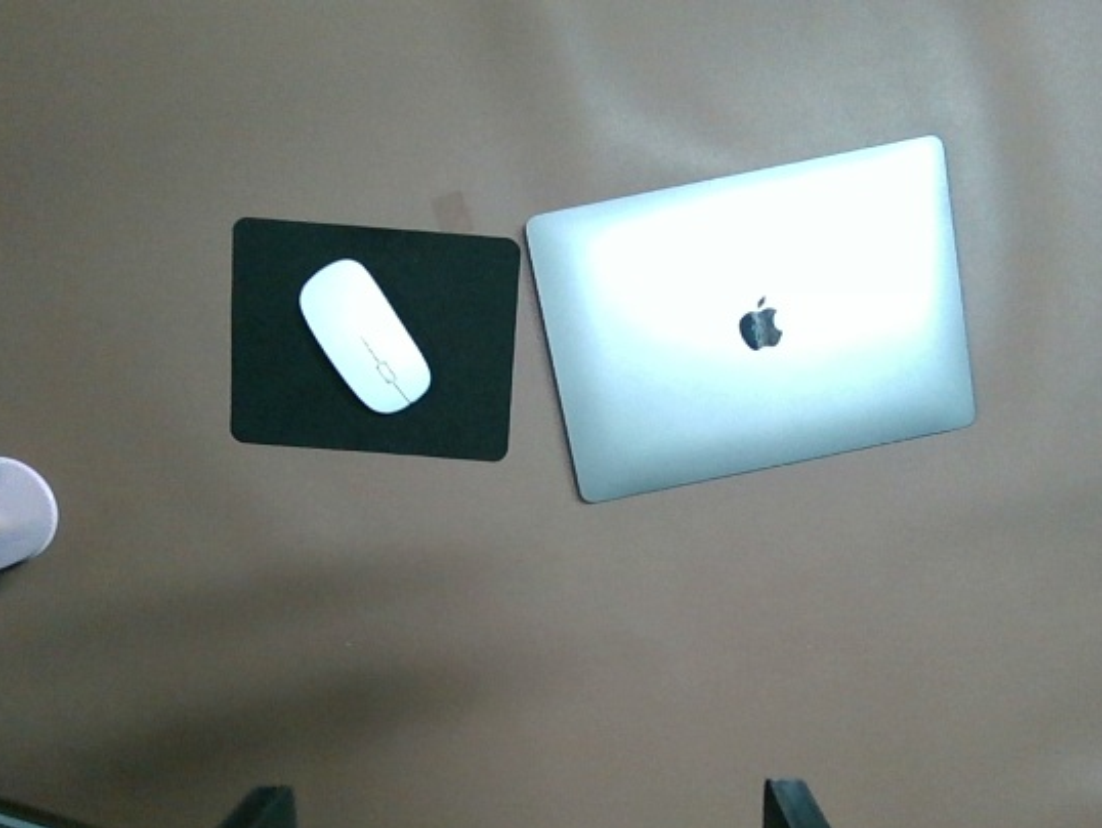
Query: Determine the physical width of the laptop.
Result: 8.2 in
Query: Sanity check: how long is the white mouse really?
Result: 4.3 in
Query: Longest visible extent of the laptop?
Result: 12.0 in
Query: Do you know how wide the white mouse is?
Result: 2.2 in
